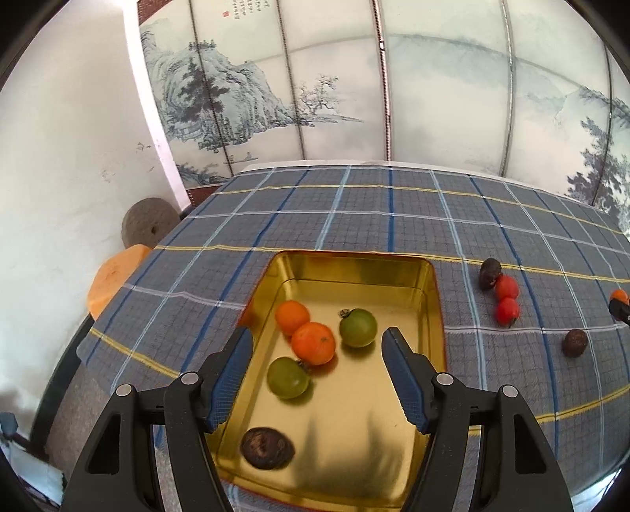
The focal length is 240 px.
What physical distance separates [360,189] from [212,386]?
1.532ft

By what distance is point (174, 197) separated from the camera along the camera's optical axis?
158.3 cm

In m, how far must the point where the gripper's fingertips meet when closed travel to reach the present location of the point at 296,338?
0.083

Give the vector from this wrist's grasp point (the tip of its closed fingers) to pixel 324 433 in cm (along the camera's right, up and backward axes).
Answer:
(0.8, -10.7, -4.0)

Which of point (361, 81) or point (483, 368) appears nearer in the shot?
point (483, 368)

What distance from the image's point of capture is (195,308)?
292 millimetres

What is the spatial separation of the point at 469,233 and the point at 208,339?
1.329ft

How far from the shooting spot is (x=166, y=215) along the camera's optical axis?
4.711 ft

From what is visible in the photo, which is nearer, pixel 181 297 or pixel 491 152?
pixel 181 297

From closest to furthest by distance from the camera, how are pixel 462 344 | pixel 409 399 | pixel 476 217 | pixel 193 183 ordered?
pixel 409 399, pixel 462 344, pixel 476 217, pixel 193 183

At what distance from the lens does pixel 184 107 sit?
1.081 metres

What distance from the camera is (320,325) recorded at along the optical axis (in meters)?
0.213

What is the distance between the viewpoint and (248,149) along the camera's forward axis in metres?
1.231

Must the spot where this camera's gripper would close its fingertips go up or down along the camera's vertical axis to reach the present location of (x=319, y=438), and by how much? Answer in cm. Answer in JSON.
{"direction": "down", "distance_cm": 11.1}

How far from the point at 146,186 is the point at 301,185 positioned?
144.7 cm

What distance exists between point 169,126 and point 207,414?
5.813 ft

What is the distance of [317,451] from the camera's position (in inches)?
6.23

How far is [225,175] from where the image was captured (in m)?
1.397

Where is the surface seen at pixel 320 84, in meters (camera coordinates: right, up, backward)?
(0.021, 0.786, -0.831)

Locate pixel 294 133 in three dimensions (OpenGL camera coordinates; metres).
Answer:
(-0.108, 0.675, -1.097)

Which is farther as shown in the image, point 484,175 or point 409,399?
point 484,175

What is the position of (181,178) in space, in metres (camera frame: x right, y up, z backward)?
(-0.989, 0.643, -1.499)

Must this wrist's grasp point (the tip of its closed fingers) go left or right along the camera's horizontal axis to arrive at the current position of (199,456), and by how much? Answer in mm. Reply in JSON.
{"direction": "left", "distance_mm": 29}

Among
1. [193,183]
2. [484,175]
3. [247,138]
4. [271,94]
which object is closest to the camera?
[484,175]

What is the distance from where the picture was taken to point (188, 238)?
0.426 m

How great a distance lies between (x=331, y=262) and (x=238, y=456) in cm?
22.2

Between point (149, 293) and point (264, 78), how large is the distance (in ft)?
3.719
